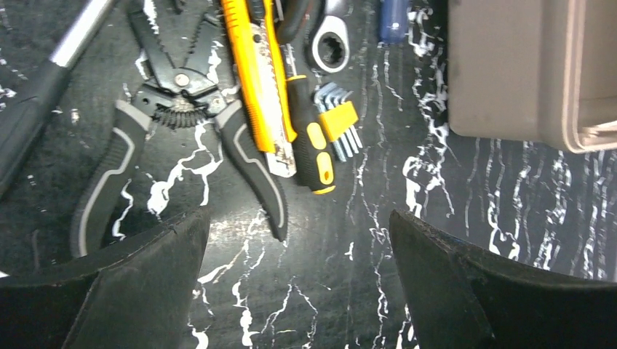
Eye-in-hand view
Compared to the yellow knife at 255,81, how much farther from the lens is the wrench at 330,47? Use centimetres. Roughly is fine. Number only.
4

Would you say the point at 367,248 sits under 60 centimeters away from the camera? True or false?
True.

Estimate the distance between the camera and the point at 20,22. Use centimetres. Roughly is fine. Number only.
16

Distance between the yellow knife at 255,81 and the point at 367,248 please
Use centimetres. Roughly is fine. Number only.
17

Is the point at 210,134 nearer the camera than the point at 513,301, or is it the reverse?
point at 513,301

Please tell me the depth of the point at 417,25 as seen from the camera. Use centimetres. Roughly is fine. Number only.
28

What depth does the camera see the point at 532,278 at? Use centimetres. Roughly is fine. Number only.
7

